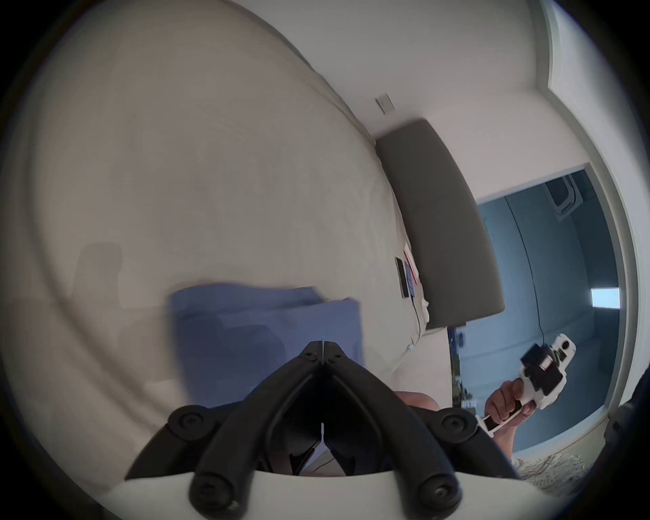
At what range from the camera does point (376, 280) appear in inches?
19.34

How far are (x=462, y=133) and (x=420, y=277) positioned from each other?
3.800 feet

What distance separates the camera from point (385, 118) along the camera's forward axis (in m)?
1.200

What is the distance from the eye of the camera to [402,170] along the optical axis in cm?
120.5

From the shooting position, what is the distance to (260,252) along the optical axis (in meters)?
0.217

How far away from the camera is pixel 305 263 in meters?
0.279

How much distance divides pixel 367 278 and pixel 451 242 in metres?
0.830

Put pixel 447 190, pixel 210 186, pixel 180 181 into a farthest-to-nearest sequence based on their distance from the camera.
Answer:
1. pixel 447 190
2. pixel 210 186
3. pixel 180 181

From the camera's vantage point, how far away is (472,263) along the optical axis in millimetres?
872

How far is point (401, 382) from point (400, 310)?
819 mm

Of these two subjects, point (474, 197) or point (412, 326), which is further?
point (474, 197)

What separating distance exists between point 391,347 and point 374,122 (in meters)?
1.552

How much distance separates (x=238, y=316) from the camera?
16.5cm

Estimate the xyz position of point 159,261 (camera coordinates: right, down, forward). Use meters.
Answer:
(-0.137, 0.001, 0.121)

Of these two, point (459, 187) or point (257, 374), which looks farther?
point (459, 187)

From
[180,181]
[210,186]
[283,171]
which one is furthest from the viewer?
[283,171]

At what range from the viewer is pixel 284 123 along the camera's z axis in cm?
33.4

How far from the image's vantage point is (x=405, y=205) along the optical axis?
3.850ft

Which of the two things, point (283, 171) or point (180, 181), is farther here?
point (283, 171)

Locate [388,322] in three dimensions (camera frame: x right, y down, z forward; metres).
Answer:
(0.176, 0.169, 0.494)

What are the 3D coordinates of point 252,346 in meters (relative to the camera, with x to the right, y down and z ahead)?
(-0.070, 0.083, 0.167)

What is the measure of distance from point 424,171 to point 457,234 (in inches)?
19.15

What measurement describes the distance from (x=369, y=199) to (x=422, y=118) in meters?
1.205
